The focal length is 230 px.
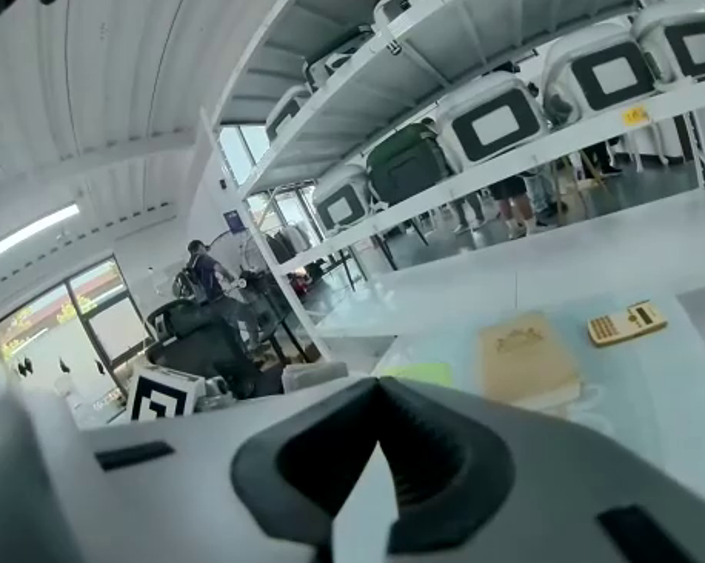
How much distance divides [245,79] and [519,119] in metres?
1.113

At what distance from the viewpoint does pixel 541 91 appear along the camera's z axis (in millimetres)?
436

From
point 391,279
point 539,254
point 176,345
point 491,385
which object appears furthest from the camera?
point 391,279

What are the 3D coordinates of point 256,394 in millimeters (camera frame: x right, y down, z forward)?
(-535, 627, 1199)

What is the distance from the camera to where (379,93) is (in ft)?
2.220

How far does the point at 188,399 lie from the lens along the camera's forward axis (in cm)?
16.8

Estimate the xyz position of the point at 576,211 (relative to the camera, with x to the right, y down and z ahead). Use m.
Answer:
(2.166, -0.643, 1.592)

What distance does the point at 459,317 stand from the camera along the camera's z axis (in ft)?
2.180

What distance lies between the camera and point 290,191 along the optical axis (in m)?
5.100

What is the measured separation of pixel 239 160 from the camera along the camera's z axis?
4.365 m

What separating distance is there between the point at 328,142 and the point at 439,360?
102.5 cm

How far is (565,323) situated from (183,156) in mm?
3708

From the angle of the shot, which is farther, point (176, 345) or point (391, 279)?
point (391, 279)

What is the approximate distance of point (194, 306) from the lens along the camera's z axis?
3.406 ft

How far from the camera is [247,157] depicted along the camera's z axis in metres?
4.541

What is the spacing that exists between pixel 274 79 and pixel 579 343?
58.76 inches

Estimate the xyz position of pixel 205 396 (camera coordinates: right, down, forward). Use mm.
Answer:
(-137, 108, 191)

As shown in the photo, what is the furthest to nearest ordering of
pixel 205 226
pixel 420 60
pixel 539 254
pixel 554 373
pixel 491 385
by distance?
1. pixel 205 226
2. pixel 539 254
3. pixel 420 60
4. pixel 491 385
5. pixel 554 373

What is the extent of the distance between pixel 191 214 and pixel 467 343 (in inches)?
181.37

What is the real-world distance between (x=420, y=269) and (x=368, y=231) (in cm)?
69.1

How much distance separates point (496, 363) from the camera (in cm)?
37.3

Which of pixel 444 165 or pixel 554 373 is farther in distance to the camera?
pixel 444 165
